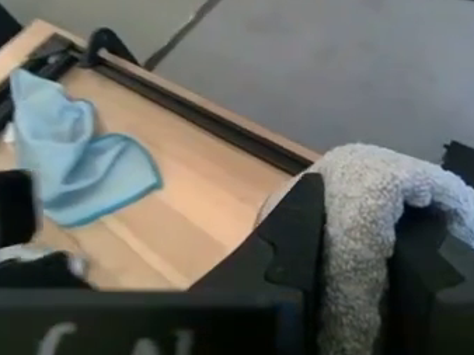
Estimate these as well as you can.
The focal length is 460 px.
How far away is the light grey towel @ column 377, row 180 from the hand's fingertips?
25 mm
